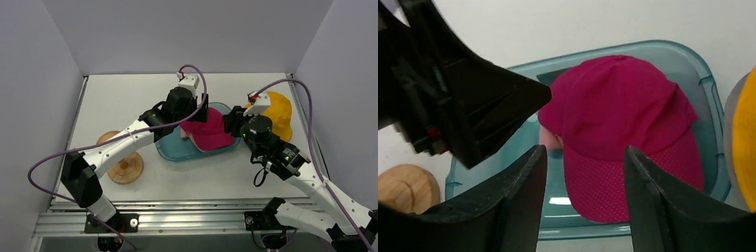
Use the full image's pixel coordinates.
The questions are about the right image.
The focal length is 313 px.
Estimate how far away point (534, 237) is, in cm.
11.9
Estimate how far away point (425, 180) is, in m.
0.515
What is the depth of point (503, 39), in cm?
63.3
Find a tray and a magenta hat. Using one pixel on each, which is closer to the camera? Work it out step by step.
Tray: pixel (685, 61), depth ≈ 40.5 cm
Magenta hat: pixel (618, 117), depth ≈ 36.0 cm
Comparison: 36.0 < 40.5
Answer: magenta hat
